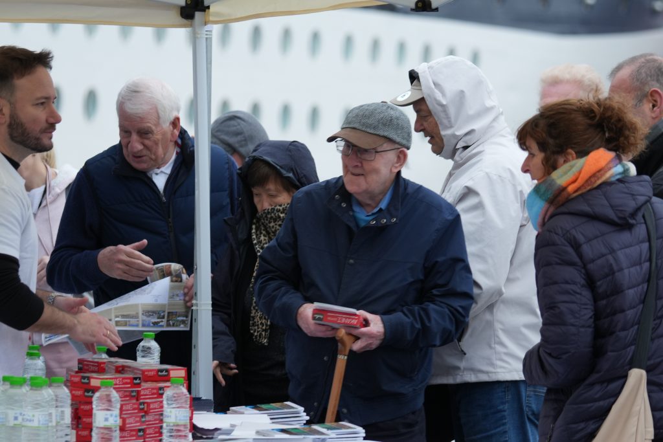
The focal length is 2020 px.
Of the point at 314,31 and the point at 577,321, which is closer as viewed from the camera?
the point at 577,321

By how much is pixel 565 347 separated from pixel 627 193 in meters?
0.51

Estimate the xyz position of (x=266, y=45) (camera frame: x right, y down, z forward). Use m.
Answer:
(-1.03, -2.78, 32.03)

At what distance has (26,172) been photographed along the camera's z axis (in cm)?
1020

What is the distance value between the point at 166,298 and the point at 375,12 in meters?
28.1

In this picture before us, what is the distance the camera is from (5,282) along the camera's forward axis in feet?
19.7

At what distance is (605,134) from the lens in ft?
20.0

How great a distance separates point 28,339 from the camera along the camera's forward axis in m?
7.00

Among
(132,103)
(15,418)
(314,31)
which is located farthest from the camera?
(314,31)

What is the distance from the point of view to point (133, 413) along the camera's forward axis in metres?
5.39

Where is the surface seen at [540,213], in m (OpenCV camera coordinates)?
(0.62, -0.02, 6.03)

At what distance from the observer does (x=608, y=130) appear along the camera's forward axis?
20.0 ft

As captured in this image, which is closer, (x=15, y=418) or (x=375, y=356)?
(x=15, y=418)

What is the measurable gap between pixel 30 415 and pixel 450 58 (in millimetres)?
3042

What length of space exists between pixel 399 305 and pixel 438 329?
0.22 metres

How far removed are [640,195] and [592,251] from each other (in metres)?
0.29

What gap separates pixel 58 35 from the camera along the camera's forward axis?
89.2 feet

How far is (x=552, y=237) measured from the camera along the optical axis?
5.80 metres

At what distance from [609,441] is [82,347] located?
2.27 meters

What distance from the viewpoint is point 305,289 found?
6937 millimetres

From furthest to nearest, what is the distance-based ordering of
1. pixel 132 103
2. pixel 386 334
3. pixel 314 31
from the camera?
pixel 314 31 → pixel 132 103 → pixel 386 334

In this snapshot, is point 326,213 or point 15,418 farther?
point 326,213

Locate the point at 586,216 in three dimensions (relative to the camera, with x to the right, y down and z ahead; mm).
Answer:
(737, -13, 5840)
